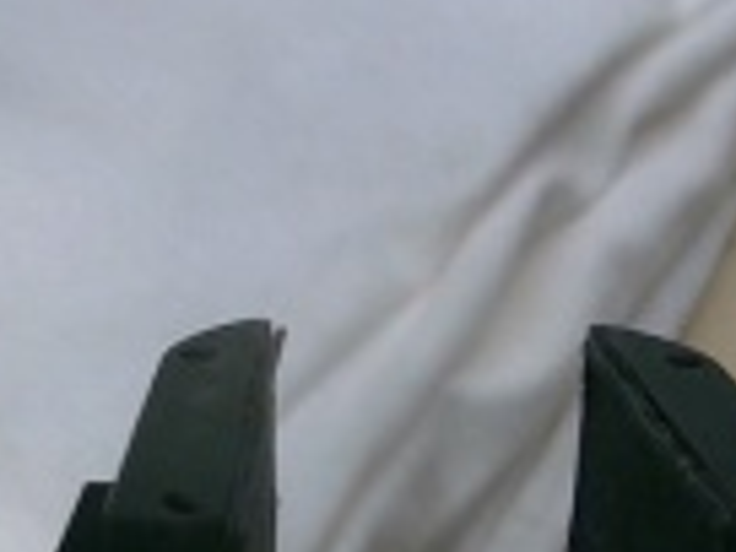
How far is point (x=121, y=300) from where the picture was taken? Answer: 0.146 m.
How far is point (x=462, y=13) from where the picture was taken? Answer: 0.165 m.
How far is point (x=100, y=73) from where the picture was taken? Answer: 0.169 m.
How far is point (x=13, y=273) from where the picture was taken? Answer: 0.153 m.
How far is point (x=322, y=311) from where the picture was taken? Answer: 0.141 m.
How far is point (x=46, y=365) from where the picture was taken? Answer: 0.137 m.
